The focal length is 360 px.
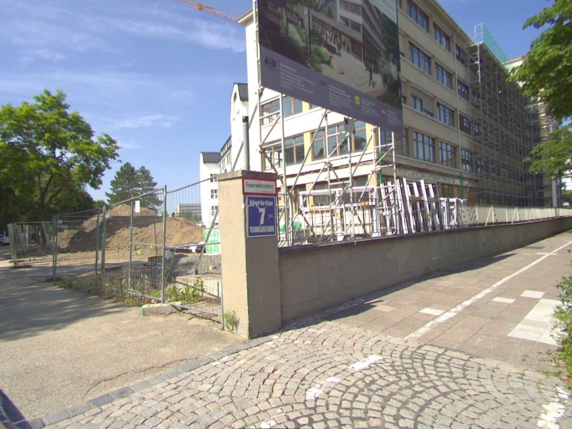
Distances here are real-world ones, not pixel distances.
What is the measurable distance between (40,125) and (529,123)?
72.1 meters

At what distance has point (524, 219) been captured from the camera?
55.5 ft

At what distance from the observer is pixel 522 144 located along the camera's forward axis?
5725cm

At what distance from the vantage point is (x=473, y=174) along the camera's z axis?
40504 mm

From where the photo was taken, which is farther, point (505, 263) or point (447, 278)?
point (505, 263)

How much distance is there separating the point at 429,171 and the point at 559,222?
10.5m

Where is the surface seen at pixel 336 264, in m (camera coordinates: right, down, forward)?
(0.79, 0.76, 5.64)

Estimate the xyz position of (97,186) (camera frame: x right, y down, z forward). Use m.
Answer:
(-13.56, -1.96, 25.07)

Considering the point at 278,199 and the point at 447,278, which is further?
the point at 447,278

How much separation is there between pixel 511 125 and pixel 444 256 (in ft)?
178

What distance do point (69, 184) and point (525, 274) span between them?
85.8 ft

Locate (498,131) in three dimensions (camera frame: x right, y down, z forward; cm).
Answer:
(2761, -1046, 4746)

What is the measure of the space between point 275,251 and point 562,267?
8329 mm

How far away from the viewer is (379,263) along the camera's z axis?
6620 millimetres

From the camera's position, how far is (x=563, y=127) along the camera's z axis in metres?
21.1

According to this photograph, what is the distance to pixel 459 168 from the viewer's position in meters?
38.3

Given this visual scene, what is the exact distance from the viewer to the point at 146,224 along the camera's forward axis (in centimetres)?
2659

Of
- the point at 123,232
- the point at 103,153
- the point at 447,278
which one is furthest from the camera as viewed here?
the point at 103,153

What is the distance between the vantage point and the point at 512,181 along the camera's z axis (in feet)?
163

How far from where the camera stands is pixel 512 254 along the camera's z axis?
12266 millimetres

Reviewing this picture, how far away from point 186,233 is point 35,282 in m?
13.5

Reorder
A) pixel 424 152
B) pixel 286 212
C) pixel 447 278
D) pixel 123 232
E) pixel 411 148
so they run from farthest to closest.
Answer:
1. pixel 424 152
2. pixel 411 148
3. pixel 123 232
4. pixel 447 278
5. pixel 286 212

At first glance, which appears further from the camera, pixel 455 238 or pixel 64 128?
pixel 64 128
